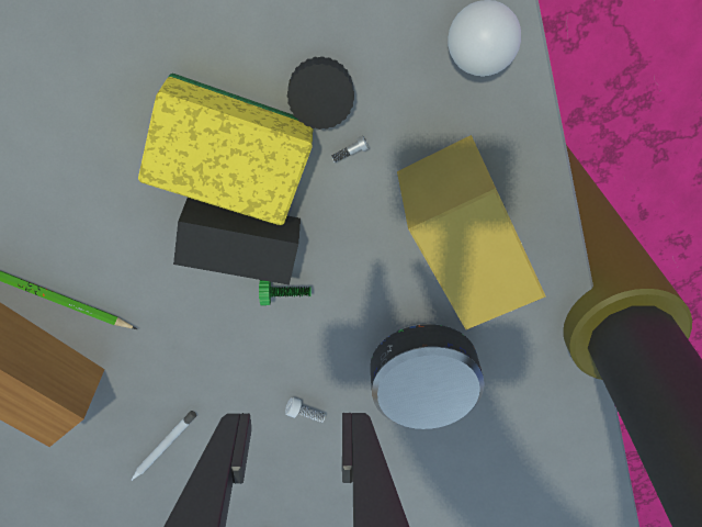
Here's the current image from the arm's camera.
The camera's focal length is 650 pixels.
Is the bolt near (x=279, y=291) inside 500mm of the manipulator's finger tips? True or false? true
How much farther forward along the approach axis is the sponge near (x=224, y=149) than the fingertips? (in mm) around 254mm
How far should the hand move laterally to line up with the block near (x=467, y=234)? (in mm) right 78mm
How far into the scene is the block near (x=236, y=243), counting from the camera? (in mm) around 410mm
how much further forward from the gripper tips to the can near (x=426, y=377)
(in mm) around 260mm
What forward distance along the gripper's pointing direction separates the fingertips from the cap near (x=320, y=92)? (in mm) around 276mm
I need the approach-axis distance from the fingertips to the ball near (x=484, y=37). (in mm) around 254mm
